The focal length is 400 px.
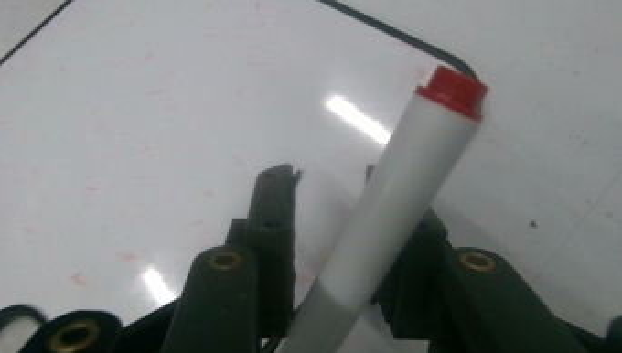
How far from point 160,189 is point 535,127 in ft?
0.418

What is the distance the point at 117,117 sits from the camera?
0.163 m

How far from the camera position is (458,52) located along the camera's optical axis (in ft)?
0.470

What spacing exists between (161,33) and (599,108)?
0.170 metres

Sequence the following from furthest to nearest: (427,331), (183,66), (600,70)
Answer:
1. (183,66)
2. (600,70)
3. (427,331)

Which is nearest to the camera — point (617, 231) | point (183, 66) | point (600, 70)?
point (617, 231)

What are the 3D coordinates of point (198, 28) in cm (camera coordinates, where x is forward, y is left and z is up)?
(17.5, 5.0, 6.5)

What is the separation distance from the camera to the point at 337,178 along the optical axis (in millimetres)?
130

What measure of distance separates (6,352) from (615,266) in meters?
0.190

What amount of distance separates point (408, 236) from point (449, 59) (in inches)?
3.51

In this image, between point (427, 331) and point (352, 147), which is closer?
point (427, 331)

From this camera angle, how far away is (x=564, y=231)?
0.111 meters

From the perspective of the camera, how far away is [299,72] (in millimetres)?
152

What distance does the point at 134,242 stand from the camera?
0.136 metres

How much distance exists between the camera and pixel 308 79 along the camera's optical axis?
15.0 cm

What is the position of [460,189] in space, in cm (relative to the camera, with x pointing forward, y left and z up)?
(12.3, -4.5, -0.4)

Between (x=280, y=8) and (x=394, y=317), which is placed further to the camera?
(x=280, y=8)

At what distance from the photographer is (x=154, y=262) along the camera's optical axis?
0.131 meters

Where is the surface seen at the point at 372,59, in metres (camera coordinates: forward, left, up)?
(0.148, -0.022, 0.043)

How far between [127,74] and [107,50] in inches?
0.87

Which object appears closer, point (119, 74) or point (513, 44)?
point (513, 44)

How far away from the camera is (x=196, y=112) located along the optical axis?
155mm
